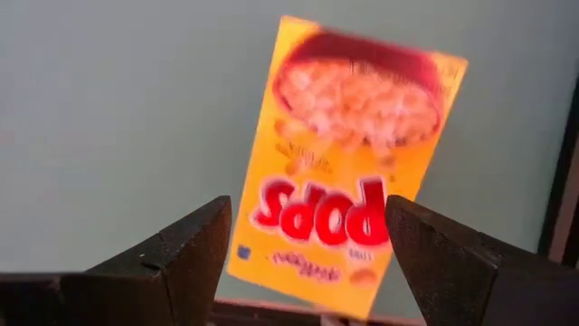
<question>In the approach direction, what's the distance between the fingertips and the yellow box located at (348,163) (mm)?</question>
<answer>Roughly 22 millimeters.</answer>
<question>How far left or right should I steer the arm to line up with the yellow box located at (348,163) (mm)?</question>
<answer>Right 15 millimeters.</answer>
